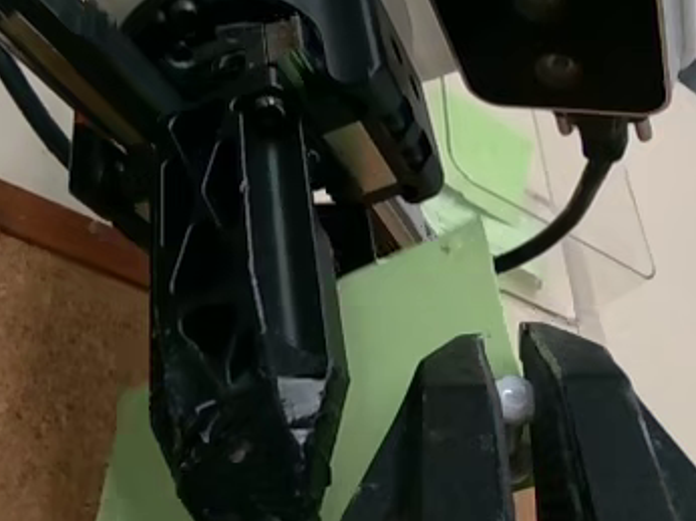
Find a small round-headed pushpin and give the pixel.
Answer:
(513, 401)

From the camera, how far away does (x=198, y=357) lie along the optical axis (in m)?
0.103

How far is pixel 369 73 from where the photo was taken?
12.4 cm

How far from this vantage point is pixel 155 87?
0.121 meters

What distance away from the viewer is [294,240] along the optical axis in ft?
0.364

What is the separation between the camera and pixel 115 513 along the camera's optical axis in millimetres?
120

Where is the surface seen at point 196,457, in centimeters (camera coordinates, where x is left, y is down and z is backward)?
(1.8, 2.4, -9.8)

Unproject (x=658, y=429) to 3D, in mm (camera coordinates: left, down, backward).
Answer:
(-30, 16, -72)

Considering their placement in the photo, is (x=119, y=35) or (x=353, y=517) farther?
(x=119, y=35)

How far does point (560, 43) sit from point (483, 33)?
0.045 feet

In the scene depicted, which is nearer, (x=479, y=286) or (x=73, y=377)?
(x=479, y=286)

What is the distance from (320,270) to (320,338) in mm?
12

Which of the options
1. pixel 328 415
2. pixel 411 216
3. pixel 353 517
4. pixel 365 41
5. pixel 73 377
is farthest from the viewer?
pixel 73 377

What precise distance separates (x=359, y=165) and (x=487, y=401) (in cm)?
7.5

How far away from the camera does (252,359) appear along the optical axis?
3.92 inches

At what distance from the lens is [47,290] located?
0.239m

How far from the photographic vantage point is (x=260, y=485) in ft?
0.309
